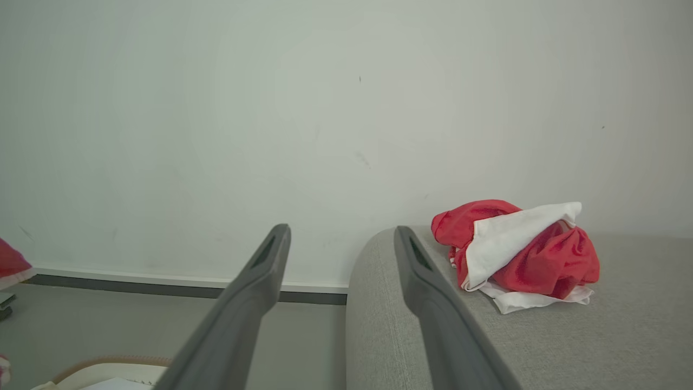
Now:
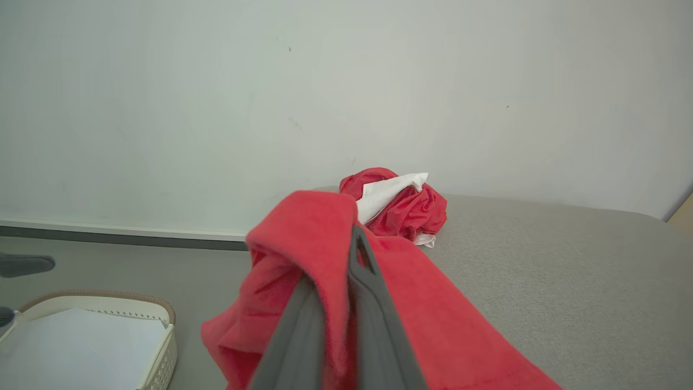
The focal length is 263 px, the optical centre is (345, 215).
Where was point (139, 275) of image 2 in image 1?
[183, 332]
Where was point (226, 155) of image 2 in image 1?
[283, 194]
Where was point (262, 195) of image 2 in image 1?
[319, 237]
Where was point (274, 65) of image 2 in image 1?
[338, 96]
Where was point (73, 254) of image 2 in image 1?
[114, 308]
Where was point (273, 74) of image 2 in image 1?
[336, 105]
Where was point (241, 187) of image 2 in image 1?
[296, 229]
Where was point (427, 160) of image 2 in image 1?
[507, 187]
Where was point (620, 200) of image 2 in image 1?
out of view
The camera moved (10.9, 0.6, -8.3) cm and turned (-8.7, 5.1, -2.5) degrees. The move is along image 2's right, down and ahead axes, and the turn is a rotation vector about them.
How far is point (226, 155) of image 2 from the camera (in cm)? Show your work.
In image 1: (283, 194)
Lens distortion: small
With the camera's turn undone = (283, 194) rotated by (8.7, -5.1, 2.5) degrees = (258, 149)
Shift in x = 258 - 226 = 32 px
Pixels from centre = 258 - 345 = -87 px
Depth = (focal length * move right - pixels from centre * move ahead) / shift = (263 * 10.9 - (-87) * (-8.3)) / 32 = (2866.7 - 722.1) / 32 = 2144.6 / 32 = 67.0 cm
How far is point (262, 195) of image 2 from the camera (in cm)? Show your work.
In image 1: (319, 237)
Lens distortion: small
With the camera's turn undone = (319, 237) rotated by (8.7, -5.1, 2.5) degrees = (295, 195)
Shift in x = 295 - 262 = 33 px
Pixels from centre = 295 - 345 = -50 px
Depth = (focal length * move right - pixels from centre * move ahead) / shift = (263 * 10.9 - (-50) * (-8.3)) / 33 = (2866.7 - 415) / 33 = 2451.7 / 33 = 74.3 cm
